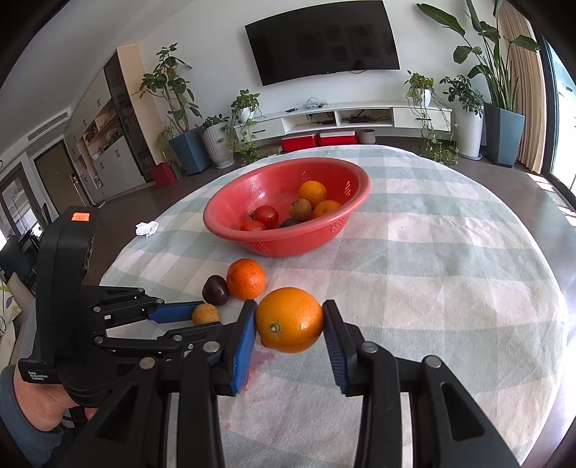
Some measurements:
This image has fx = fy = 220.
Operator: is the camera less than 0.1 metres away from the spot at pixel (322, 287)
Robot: no
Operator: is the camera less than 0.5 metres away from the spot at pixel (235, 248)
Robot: yes
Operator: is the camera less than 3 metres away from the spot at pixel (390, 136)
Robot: yes
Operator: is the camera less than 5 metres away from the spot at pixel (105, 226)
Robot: yes
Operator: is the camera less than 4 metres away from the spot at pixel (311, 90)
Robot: yes
